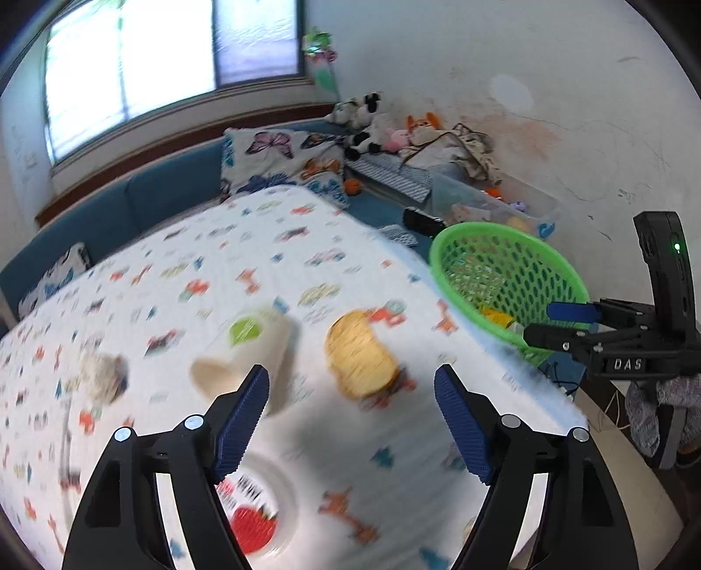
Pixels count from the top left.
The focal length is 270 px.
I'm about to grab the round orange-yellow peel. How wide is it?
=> That'd be about 5.3 cm.
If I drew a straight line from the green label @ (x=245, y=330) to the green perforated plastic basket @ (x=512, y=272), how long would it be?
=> It comes to 47.0 cm.
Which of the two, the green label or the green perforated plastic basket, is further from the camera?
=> The green perforated plastic basket, I'd say.
